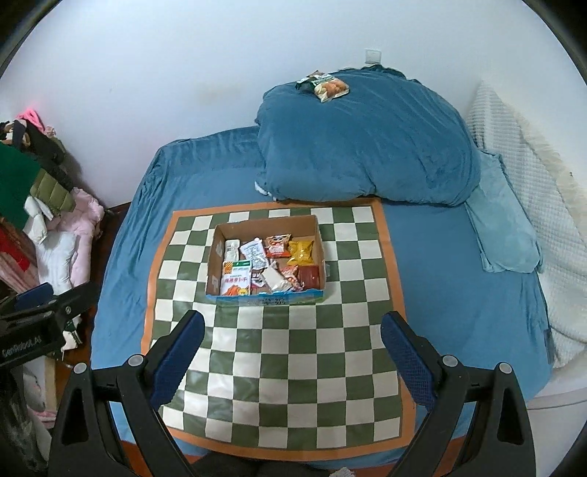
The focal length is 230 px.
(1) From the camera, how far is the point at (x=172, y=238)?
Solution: 81.8 centimetres
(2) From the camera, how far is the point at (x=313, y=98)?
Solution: 70.1 centimetres
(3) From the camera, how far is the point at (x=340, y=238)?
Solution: 76.9 centimetres
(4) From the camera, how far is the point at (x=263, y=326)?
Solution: 63.6 centimetres
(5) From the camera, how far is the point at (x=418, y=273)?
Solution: 67.2 centimetres
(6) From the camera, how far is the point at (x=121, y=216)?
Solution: 162.2 centimetres
